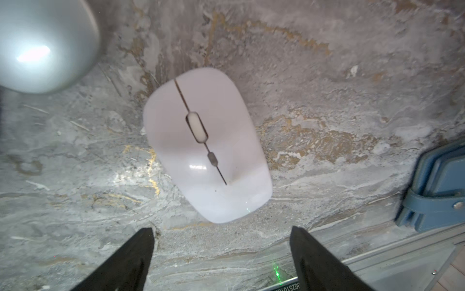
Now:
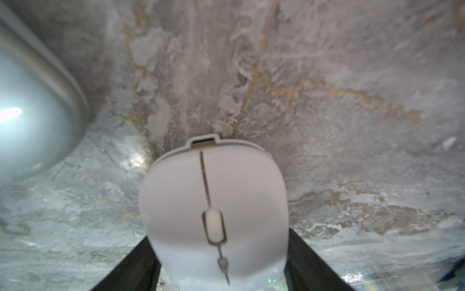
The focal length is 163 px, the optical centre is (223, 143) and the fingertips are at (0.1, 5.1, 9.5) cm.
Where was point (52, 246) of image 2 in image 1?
[59, 187]
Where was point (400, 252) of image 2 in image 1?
[353, 183]
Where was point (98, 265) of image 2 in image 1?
[99, 211]
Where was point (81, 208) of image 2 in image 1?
[88, 140]
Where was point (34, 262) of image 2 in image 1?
[39, 210]
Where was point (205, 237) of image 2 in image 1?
[193, 137]
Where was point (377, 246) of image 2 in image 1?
[333, 176]
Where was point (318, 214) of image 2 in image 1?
[279, 141]
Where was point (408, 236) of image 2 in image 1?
[354, 164]
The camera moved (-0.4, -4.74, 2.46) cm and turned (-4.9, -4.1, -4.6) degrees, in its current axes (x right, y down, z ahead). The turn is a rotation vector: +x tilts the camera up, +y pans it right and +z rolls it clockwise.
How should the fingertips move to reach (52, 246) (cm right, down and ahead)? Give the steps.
Same point in image 1: (59, 187)
Lens distortion: small
Without the rotation = (59, 187) rotated by (4.9, 4.1, 4.6) degrees = (81, 158)
Shift in y = 158 - 246 = -88 px
Pixels from centre = 158 - 143 = 15 px
Depth = (focal length · move down - pixels from centre · move ahead) / shift = (163 · (-4.74) - 15 · 2.46) / (-88) = (-772.62 - 36.9) / (-88) = -809.52 / (-88) = 9.2 cm
Right of the camera ≈ -9.7 cm
Down from the camera ≈ 5.4 cm
Offset = (right, down, depth) - fingertips = (-9.7, 5.4, 9.2) - (0.1, 5.1, 9.5) = (-9.8, 0.3, -0.3) cm
Between the fingers? no
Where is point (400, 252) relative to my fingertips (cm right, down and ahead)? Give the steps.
Same point in image 1: (353, 183)
Lens distortion: small
Without the rotation = (353, 183) rotated by (4.9, 4.1, 4.6) degrees = (367, 182)
Shift in y = 182 - 252 = -70 px
Pixels from centre = 182 - 143 = 39 px
Depth = (focal length · move down - pixels from centre · move ahead) / shift = (163 · (-4.74) - 39 · 2.46) / (-70) = (-772.62 - 95.94) / (-70) = -868.56 / (-70) = 12.4 cm
Right of the camera ≈ 13.5 cm
Down from the camera ≈ 7.7 cm
Offset = (right, down, depth) - fingertips = (13.5, 7.7, 12.4) - (0.1, 5.1, 9.5) = (13.4, 2.6, 2.9) cm
Between the fingers? no
